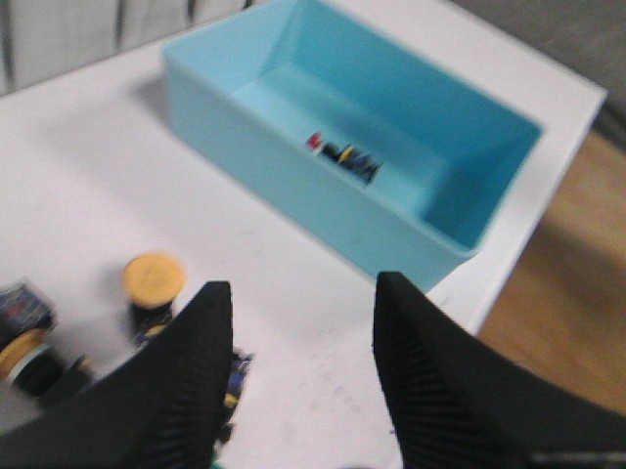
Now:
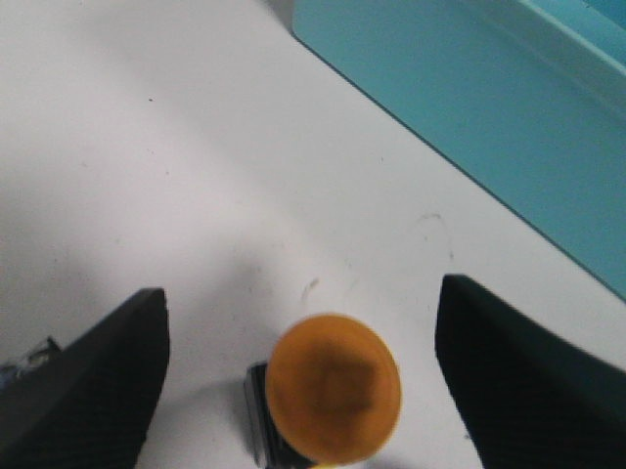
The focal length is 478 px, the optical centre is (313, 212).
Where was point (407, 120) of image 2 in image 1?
[244, 179]
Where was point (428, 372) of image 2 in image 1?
[242, 317]
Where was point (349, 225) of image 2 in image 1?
[203, 239]
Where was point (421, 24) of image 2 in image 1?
[235, 125]
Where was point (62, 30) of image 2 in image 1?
[26, 133]
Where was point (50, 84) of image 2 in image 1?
[18, 164]
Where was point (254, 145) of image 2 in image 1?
[146, 196]
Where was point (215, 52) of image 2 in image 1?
[125, 143]
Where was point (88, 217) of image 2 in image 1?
[39, 237]
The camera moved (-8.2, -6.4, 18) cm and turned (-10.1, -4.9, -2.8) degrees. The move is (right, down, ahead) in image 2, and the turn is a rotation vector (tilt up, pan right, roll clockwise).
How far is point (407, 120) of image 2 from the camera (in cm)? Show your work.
In image 1: (244, 179)
Lens distortion: small
With the camera's turn undone = (244, 179) rotated by (10.1, 4.9, 2.8) degrees = (288, 91)
Shift in x = 288 − 407 = -119 px
Pixels from centre = 288 − 313 = -25 px
Depth = (focal length × move right − pixels from centre × move ahead) / shift = (478 × (-8.2) − (-25) × 18) / (-119) = (-3919.6 − (-450)) / (-119) = -3469.6 / (-119) = 29.2 cm
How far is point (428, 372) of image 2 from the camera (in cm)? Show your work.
In image 1: (242, 317)
Lens distortion: small
With the camera's turn undone = (242, 317) rotated by (10.1, 4.9, 2.8) degrees = (282, 228)
Shift in x = 282 − 428 = -146 px
Pixels from centre = 282 − 313 = -31 px
Depth = (focal length × move right − pixels from centre × move ahead) / shift = (478 × (-8.2) − (-31) × 18) / (-146) = (-3919.6 − (-558)) / (-146) = -3361.6 / (-146) = 23.0 cm
